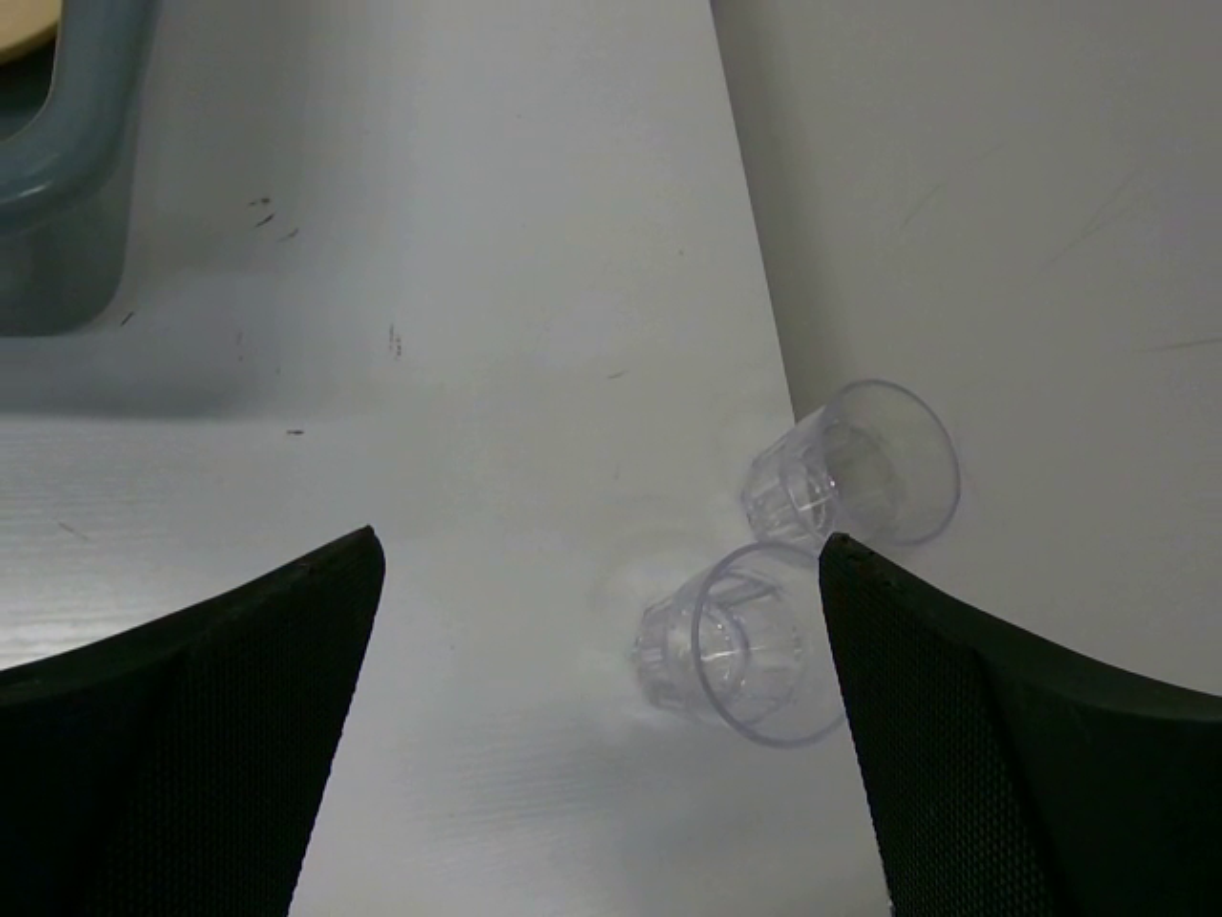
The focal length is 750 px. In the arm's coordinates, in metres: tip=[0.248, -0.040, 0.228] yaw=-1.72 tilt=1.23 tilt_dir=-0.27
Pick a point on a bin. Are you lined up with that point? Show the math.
Bin: pixel (77, 172)
Spot straight below the gripper: (458, 641)
Error right in the picture ≈ -0.134 m
Error up in the picture ≈ 0.110 m
Picture right, in the arm's axes = (cos(yaw), sin(yaw)) = (cos(-1.72), sin(-1.72)) = (-0.149, -0.989)
Picture up, in the arm's axes = (-sin(yaw), cos(yaw)) = (0.989, -0.149)
Move = error right × picture right + error up × picture up = -0.134 × (-0.149, -0.989) + 0.110 × (0.989, -0.149) = (0.129, 0.116) m
Goal = tip + move = (0.248, -0.040) + (0.129, 0.116) = (0.377, 0.076) m
Distance to move = √(0.129² + 0.116²) = 0.173 m
Lined up (within 0.02 m)? 0.173 ≥ 0.02, so no
